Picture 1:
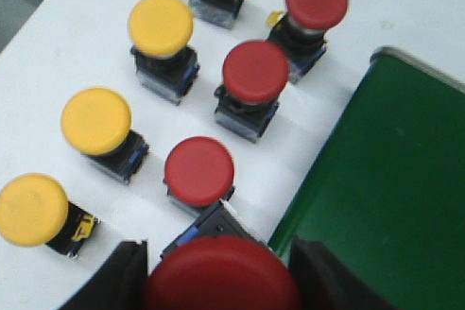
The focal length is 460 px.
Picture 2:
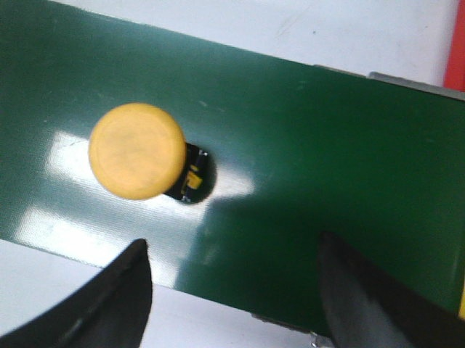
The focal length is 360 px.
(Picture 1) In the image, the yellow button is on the left.
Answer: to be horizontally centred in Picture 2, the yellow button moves right.
